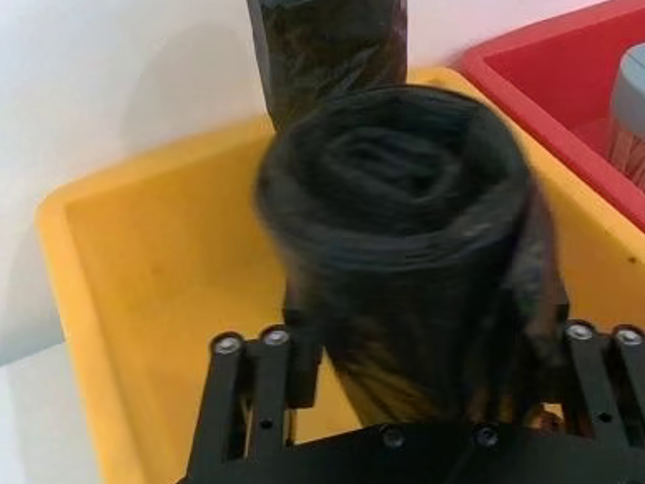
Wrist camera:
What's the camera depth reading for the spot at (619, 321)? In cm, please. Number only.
21.4
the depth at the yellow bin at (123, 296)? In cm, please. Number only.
28.1
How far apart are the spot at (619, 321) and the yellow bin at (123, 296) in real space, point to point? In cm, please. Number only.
19.4
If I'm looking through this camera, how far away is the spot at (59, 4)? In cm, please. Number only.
21.6
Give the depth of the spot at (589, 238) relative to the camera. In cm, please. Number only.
21.7
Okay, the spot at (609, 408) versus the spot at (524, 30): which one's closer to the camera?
spot at (609, 408)
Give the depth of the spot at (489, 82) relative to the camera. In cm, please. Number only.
27.9
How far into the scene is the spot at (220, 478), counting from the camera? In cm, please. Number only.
11.2
